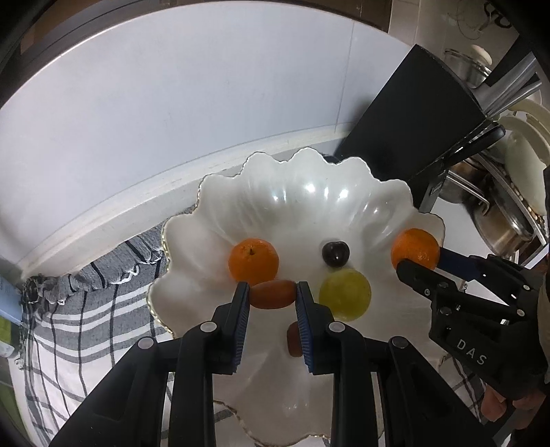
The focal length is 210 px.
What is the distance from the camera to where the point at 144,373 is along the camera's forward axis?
0.047 m

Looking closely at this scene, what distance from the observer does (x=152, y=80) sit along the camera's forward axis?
0.441ft

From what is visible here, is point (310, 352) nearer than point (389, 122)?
Yes

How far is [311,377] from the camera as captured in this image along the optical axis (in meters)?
0.149

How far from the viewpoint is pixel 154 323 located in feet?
0.577

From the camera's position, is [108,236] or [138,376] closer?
[138,376]

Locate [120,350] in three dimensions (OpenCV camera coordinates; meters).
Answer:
(-0.160, 0.122, 0.153)

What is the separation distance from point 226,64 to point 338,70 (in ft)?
0.530

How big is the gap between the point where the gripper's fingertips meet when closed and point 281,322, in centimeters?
6.4

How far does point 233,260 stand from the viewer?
0.597 feet

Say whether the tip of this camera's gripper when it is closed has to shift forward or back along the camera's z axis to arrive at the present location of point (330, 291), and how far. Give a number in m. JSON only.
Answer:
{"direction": "forward", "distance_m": 0.031}

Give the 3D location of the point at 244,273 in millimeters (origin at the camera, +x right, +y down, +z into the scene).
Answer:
(-24, 34, 179)

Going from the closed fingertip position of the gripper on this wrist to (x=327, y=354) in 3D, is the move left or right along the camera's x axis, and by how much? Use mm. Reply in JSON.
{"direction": "right", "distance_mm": 19}

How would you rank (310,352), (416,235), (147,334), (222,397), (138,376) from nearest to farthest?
(138,376) → (310,352) → (222,397) → (416,235) → (147,334)

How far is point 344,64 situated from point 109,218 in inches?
14.59

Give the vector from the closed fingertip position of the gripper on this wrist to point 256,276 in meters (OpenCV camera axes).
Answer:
(-0.014, 0.003, 0.050)

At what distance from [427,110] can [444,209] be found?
8.91 inches

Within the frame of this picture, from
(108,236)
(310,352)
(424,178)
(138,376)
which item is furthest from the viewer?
(108,236)

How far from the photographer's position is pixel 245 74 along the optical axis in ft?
0.583

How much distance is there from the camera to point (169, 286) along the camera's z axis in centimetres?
14.4

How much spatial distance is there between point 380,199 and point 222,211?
178mm

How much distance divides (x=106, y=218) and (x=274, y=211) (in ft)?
0.682

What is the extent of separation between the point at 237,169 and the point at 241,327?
8.44 inches

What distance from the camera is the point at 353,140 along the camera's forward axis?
26.4cm

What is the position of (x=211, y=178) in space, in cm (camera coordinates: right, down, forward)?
(-5.9, -5.3, 19.5)

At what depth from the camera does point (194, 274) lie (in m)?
0.173
